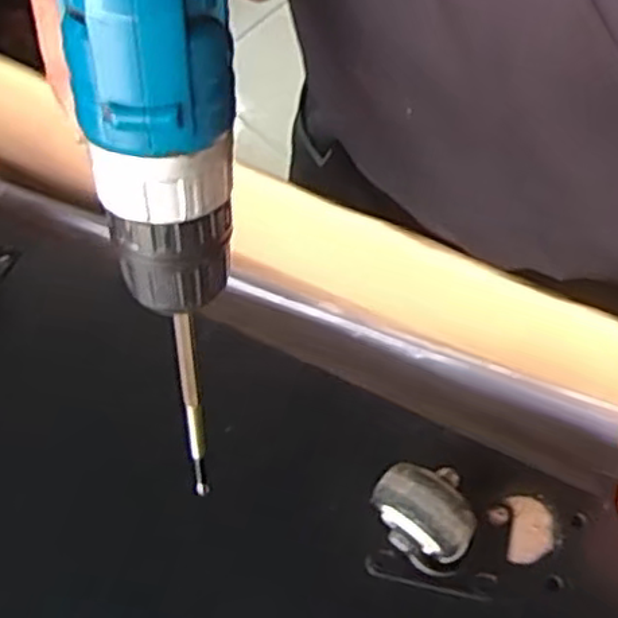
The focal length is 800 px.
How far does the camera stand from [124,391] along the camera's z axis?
1.643 feet

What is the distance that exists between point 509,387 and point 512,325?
0.063 metres

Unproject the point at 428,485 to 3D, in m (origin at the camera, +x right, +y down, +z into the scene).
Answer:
(0.055, 0.080, 0.358)

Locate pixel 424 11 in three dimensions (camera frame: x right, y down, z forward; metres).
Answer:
(0.036, -0.091, 0.239)

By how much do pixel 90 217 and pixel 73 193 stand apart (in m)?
0.104

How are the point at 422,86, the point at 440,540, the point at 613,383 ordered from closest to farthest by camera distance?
1. the point at 422,86
2. the point at 440,540
3. the point at 613,383

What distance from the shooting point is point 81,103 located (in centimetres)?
25.2

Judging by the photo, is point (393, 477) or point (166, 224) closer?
point (166, 224)

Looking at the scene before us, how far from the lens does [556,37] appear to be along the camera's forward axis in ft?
0.698

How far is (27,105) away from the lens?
1.867 ft

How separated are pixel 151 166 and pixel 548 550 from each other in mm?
281

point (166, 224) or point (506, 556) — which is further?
point (506, 556)

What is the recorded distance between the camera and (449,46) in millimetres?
244

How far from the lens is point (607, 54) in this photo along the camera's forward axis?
207 millimetres

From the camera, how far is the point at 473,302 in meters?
0.402

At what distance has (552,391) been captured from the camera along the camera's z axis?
0.436m

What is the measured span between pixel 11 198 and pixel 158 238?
0.301m

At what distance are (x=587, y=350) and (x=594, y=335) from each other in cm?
1.4

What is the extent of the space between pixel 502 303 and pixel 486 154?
0.427 ft

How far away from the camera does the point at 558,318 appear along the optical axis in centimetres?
38.2

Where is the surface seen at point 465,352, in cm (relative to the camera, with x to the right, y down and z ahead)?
(8.9, 2.4, 44.4)

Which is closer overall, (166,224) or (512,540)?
(166,224)

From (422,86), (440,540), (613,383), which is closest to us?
(422,86)
